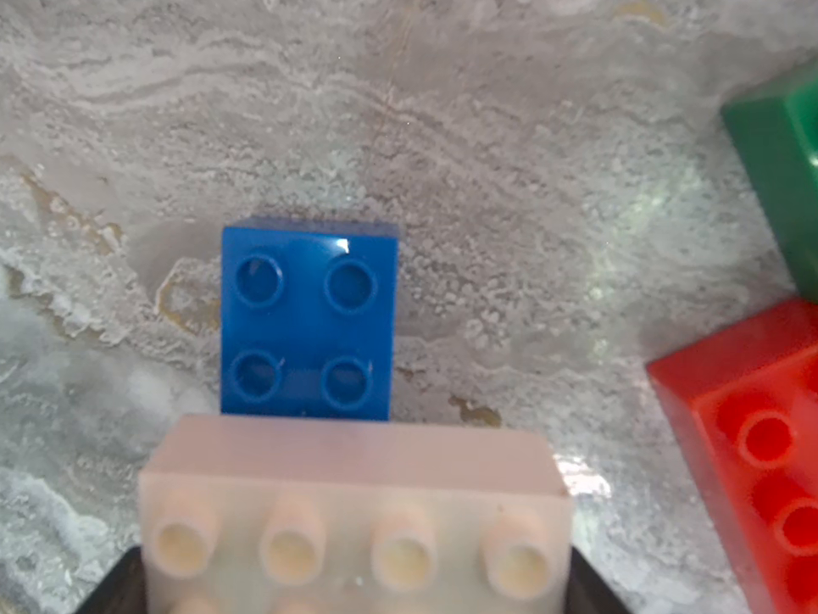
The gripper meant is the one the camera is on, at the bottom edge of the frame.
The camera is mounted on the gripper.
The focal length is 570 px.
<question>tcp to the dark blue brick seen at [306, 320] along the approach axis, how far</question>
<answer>2.4 cm</answer>
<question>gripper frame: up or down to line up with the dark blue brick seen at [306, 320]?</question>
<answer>up</answer>
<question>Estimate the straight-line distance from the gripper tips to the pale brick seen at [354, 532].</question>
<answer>1.8 cm</answer>
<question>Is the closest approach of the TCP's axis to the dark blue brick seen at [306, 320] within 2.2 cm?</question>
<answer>no</answer>
